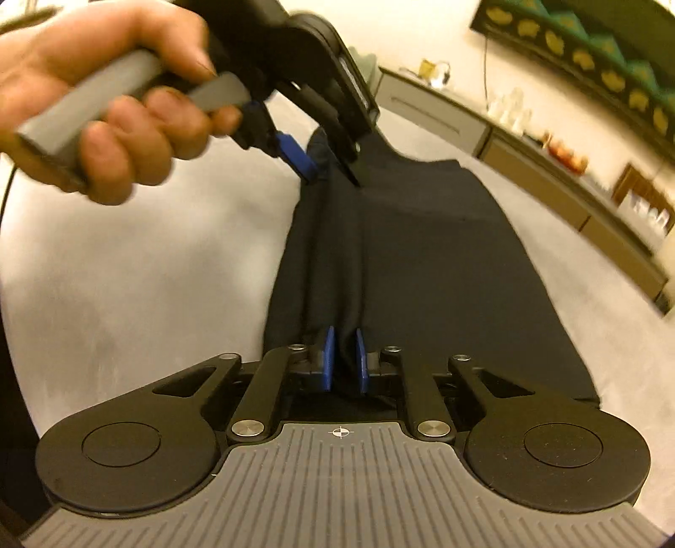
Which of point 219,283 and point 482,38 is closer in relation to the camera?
point 219,283

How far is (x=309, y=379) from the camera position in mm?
87

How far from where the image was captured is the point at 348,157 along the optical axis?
213mm

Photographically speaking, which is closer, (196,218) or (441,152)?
(196,218)

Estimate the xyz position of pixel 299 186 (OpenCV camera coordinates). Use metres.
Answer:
(-0.044, -0.080, 0.295)

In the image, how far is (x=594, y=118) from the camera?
3.474 ft

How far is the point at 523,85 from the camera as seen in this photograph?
1.219m

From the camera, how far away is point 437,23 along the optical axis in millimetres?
1299

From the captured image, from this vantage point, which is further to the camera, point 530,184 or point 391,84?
point 391,84

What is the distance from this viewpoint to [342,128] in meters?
0.194

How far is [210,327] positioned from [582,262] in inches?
20.38

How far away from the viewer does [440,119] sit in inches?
51.04

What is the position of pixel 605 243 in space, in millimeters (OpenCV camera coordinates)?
(1125, -110, 1008)

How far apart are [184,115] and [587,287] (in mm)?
491

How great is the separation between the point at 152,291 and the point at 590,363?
1.275ft

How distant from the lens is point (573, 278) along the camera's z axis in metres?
0.350

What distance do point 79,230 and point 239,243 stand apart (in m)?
0.135
